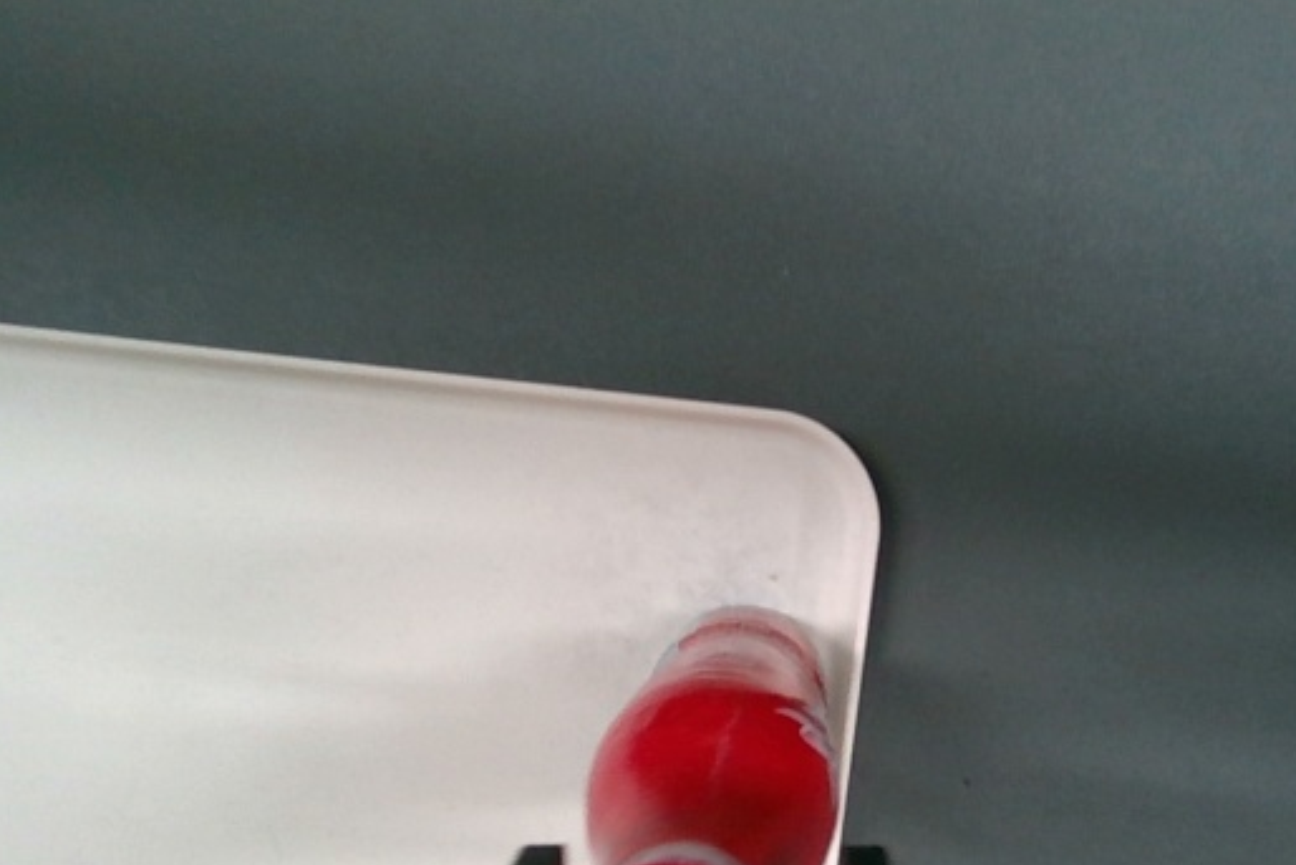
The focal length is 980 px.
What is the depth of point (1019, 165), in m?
0.29
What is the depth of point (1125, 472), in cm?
30.0
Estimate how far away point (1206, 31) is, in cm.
29.0
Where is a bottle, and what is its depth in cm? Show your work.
Pixel: (714, 790)
Opposite edges: (590, 837), (820, 864)
Apparent size = √((820 - 590)² + (864 - 837)²) = 232 px
True size ≈ 4.3 cm
Distance = focal length × true size / apparent size = 980 × 4.3 / 232 = 18.2 cm
